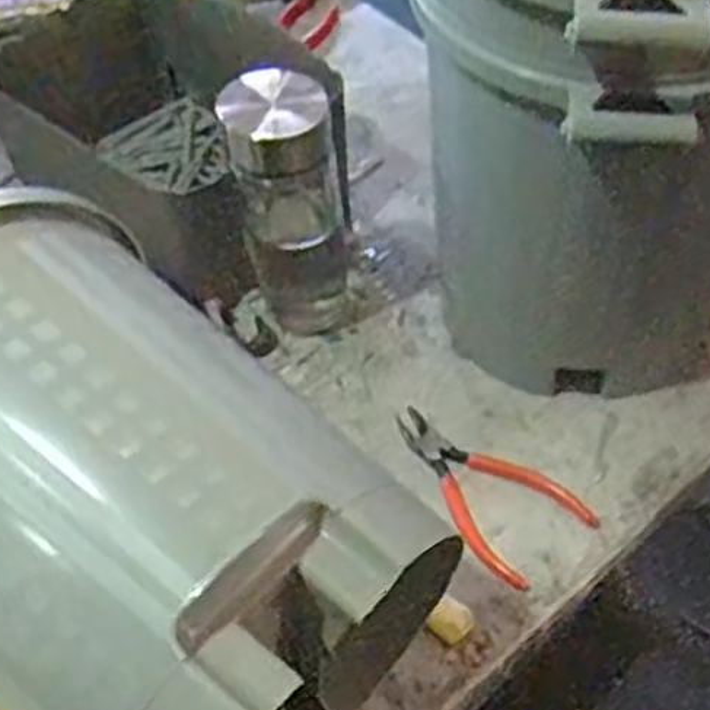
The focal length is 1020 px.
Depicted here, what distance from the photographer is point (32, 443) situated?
434 millimetres

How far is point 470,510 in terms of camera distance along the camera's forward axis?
665 mm

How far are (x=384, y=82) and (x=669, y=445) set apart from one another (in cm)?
48.0

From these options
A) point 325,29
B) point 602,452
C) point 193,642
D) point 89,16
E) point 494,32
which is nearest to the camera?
point 193,642

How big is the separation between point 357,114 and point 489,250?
14.16 inches

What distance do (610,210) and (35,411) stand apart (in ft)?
1.141

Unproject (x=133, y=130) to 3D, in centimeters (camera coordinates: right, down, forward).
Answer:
(-18.4, -18.6, 93.5)

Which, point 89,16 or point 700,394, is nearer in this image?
point 700,394

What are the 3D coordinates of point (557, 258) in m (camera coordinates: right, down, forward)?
(0.126, -0.058, 0.629)

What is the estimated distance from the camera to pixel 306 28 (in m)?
1.073

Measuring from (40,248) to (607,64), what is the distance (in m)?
0.282

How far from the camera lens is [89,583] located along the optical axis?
0.411 m

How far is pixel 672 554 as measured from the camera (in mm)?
1308

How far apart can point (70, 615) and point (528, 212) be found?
0.344 metres

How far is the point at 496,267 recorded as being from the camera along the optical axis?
66.1 cm

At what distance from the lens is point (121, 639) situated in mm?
404

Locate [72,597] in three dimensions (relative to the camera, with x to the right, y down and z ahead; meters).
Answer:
(-0.111, 0.097, 0.413)

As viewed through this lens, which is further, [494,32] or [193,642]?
[494,32]

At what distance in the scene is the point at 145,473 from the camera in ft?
1.394

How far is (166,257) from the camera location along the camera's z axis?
2.621 feet

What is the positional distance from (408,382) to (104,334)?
12.26 inches

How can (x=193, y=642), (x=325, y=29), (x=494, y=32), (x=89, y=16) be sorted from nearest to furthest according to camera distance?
(x=193, y=642), (x=494, y=32), (x=89, y=16), (x=325, y=29)
